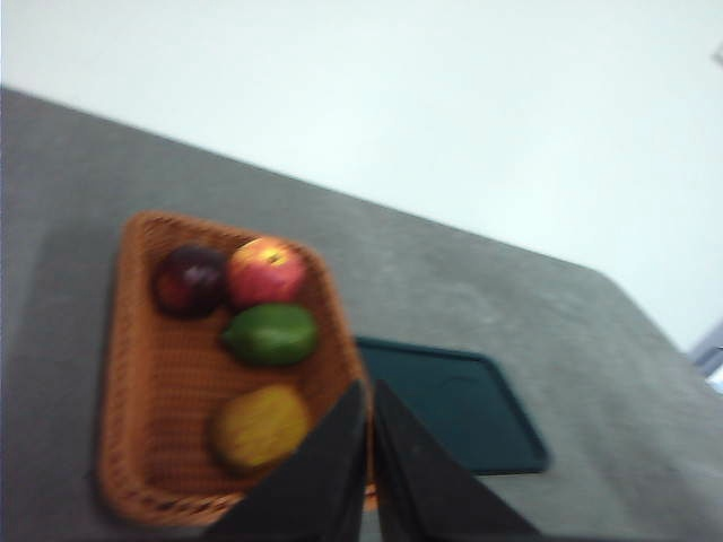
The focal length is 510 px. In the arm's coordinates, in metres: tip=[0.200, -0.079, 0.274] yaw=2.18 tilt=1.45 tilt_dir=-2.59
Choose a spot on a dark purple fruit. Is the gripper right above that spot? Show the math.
Dark purple fruit: pixel (189, 281)
Spot straight below the gripper: below the image
Gap right in the image ≈ -0.086 m
Gap up in the image ≈ 0.283 m
Image right, in the arm's axes = (cos(yaw), sin(yaw)) = (cos(2.18), sin(2.18)) = (-0.572, 0.820)
Image up, in the arm's axes = (-sin(yaw), cos(yaw)) = (-0.820, -0.572)
Move = gap right × image right + gap up × image up = -0.086 × (-0.572, 0.820) + 0.283 × (-0.820, -0.572) = (-0.183, -0.232) m
New position = tip + move = (0.200, -0.079) + (-0.183, -0.232) = (0.017, -0.311) m
Length of the move = √((-0.183)² + (-0.232)²) = 0.295 m
Lined up (within 0.02 m)? 0.295 ≥ 0.02, so no
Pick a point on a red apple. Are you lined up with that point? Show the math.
Red apple: pixel (268, 272)
Spot straight below the gripper: below the image
Gap right in the image ≈ -0.027 m
Gap up in the image ≈ 0.315 m
Image right, in the arm's axes = (cos(yaw), sin(yaw)) = (cos(2.18), sin(2.18)) = (-0.572, 0.820)
Image up, in the arm's axes = (-sin(yaw), cos(yaw)) = (-0.820, -0.572)
Move = gap right × image right + gap up × image up = -0.027 × (-0.572, 0.820) + 0.315 × (-0.820, -0.572) = (-0.243, -0.202) m
New position = tip + move = (0.200, -0.079) + (-0.243, -0.202) = (-0.043, -0.281) m
Length of the move = √((-0.243)² + (-0.202)²) = 0.316 m
Lined up (within 0.02 m)? 0.316 ≥ 0.02, so no
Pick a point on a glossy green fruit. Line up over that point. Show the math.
Glossy green fruit: pixel (272, 334)
Spot straight below the gripper: below the image
Gap right in the image ≈ -0.004 m
Gap up in the image ≈ 0.263 m
Image right, in the arm's axes = (cos(yaw), sin(yaw)) = (cos(2.18), sin(2.18)) = (-0.572, 0.820)
Image up, in the arm's axes = (-sin(yaw), cos(yaw)) = (-0.820, -0.572)
Move = gap right × image right + gap up × image up = -0.004 × (-0.572, 0.820) + 0.263 × (-0.820, -0.572) = (-0.213, -0.154) m
New position = tip + move = (0.200, -0.079) + (-0.213, -0.154) = (-0.013, -0.233) m
Length of the move = √((-0.213)² + (-0.154)²) = 0.263 m
Lined up before moving (within 0.02 m)? 0.263 ≥ 0.02, so no
